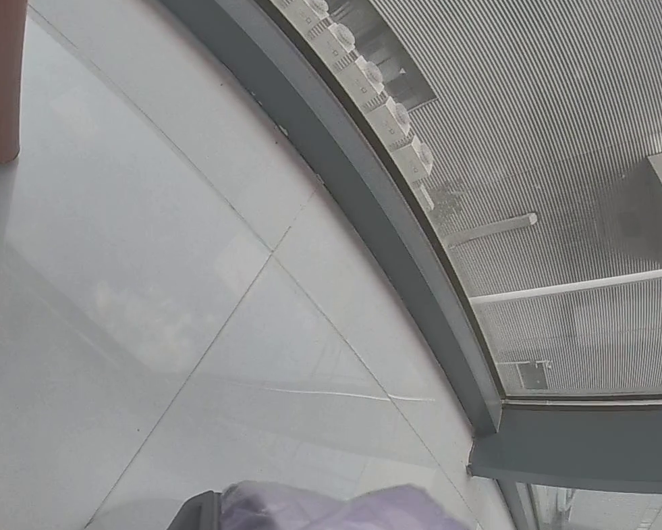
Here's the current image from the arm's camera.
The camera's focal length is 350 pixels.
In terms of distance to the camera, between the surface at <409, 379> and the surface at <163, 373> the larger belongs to the surface at <409, 379>.
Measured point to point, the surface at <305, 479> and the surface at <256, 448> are three inches apart.
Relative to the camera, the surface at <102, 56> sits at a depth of ten inches.
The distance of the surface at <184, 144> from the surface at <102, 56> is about five inches.
